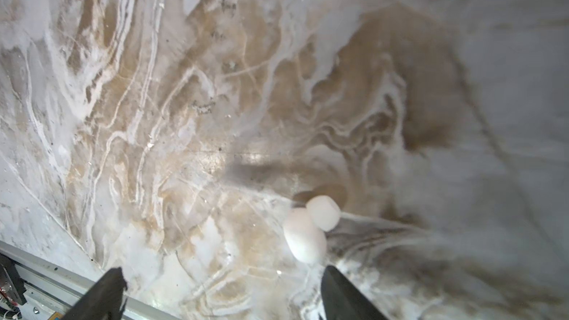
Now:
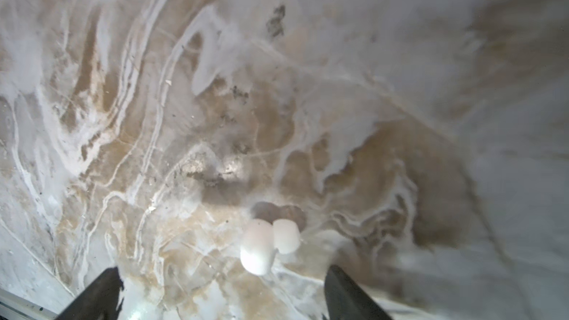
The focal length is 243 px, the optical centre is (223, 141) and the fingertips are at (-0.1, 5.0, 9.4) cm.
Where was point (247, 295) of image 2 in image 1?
[242, 229]
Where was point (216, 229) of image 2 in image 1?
[210, 159]
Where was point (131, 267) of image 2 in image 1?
[133, 211]
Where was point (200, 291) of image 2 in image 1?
[197, 230]
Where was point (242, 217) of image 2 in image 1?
[233, 143]
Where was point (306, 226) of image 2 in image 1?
[295, 144]
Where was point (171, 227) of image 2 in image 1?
[169, 163]
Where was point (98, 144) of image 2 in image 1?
[101, 83]
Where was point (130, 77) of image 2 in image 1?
[127, 6]
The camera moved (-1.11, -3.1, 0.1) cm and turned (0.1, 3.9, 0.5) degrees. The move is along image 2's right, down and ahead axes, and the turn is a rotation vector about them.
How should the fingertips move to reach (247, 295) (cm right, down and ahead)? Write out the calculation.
In image 1: (242, 229)
Lens distortion: small
Without the rotation = (242, 229) rotated by (-0.1, -3.9, -0.5) degrees = (226, 229)
Parallax in y = 229 - 295 = -66 px
Pixels from centre = 229 - 141 = 88 px
Depth = (focal length × move down - pixels from centre × move ahead) / parallax = (243 × (-3.1) - 88 × 0.1) / (-66) = (-753.3 - 8.8) / (-66) = -762.1 / (-66) = 11.5 cm
Right of the camera ≈ 1.2 cm
Down from the camera ≈ 6.8 cm
From the fingertips = (right, down, depth) - fingertips = (1.2, 6.8, 11.5) - (-0.1, 5.0, 9.4) = (1.3, 1.8, 2.1) cm
Would the fingertips close on that exact spot? no
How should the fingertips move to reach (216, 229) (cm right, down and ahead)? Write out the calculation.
In image 1: (210, 159)
Lens distortion: small
Without the rotation = (210, 159) rotated by (-0.1, -3.9, -0.5) degrees = (193, 160)
Parallax in y = 160 - 229 = -69 px
Pixels from centre = 160 - 141 = 19 px
Depth = (focal length × move down - pixels from centre × move ahead) / parallax = (243 × (-3.1) - 19 × 0.1) / (-69) = (-753.3 - 1.9) / (-69) = -755.2 / (-69) = 10.9 cm
Right of the camera ≈ -0.3 cm
Down from the camera ≈ 3.7 cm
From the fingertips = (right, down, depth) - fingertips = (-0.3, 3.7, 10.9) - (-0.1, 5.0, 9.4) = (-0.2, -1.3, 1.5) cm
Would the fingertips close on that exact spot? no
